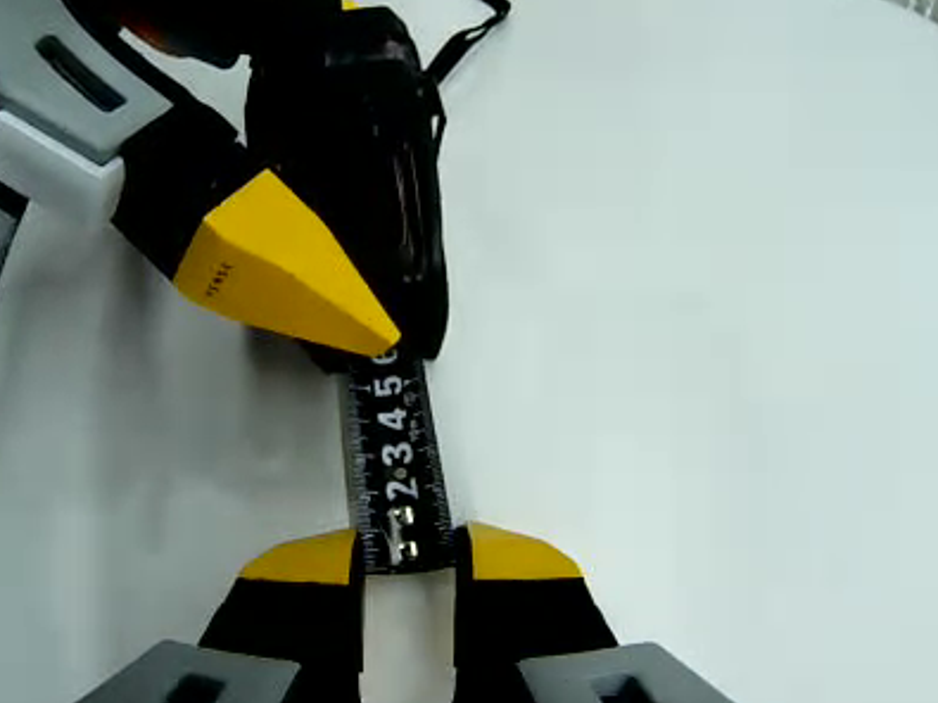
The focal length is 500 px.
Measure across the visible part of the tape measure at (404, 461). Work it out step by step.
Physical span ~ 2.2 cm
Opposite edges: (350, 471), (439, 455)
Apparent span = sqrt((439 - 350)**2 + (471 - 455)**2) = 90 px
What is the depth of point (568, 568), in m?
0.081
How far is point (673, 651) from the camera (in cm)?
9.9
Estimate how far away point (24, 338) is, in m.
0.173
